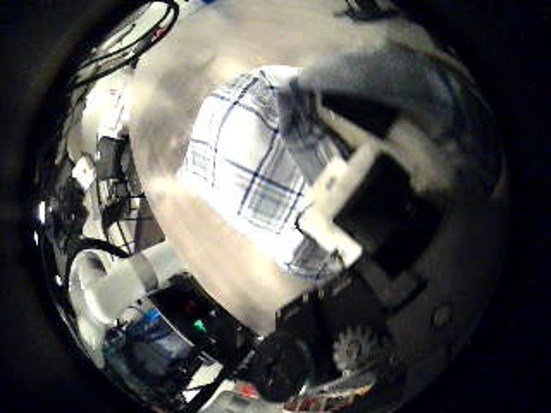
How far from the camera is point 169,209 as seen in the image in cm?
19.0

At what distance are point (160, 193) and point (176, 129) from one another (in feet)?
0.38

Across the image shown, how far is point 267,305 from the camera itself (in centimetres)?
16.5

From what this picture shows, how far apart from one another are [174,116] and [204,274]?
0.27 metres

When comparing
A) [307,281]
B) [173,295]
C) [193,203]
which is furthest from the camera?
[173,295]

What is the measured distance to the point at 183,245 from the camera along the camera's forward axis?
195mm

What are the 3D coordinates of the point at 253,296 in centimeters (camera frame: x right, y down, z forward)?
(-2.6, 14.2, 16.9)

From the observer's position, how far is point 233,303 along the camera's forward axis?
18.7 cm

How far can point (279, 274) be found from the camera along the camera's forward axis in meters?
0.15

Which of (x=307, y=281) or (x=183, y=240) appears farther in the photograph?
(x=183, y=240)

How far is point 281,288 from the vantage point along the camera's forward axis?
15.2 centimetres

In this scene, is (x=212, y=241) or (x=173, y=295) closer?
(x=212, y=241)

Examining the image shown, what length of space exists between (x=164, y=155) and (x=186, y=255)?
0.587ft

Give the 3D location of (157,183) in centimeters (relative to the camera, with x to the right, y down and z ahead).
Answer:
(-21.0, -3.7, 19.0)

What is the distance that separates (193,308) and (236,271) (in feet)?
1.34

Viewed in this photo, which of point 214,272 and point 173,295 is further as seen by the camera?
point 173,295

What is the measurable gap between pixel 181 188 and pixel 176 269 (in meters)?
0.25

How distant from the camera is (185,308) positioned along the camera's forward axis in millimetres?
315

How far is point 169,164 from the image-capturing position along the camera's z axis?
171mm

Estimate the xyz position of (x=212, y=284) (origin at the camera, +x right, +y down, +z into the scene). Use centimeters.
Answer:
(-10.2, 14.3, 19.2)

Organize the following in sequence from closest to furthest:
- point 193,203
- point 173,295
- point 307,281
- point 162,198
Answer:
1. point 307,281
2. point 193,203
3. point 162,198
4. point 173,295

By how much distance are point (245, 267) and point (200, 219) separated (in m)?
0.09

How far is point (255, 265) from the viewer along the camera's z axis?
0.512 ft
